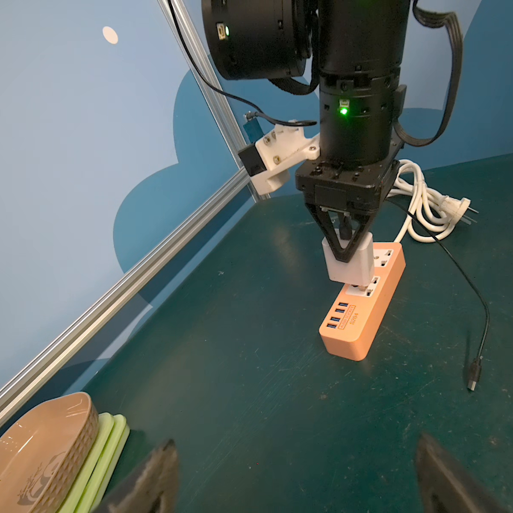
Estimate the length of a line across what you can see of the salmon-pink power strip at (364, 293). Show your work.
Real size ≈ 15.0 cm
Edge pixels: (337, 355), (387, 242)
Size in pixels = √((387 − 337)² + (355 − 242)²) = 124 px
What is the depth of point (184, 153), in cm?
61.0
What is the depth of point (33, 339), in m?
0.434
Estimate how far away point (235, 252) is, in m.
0.580
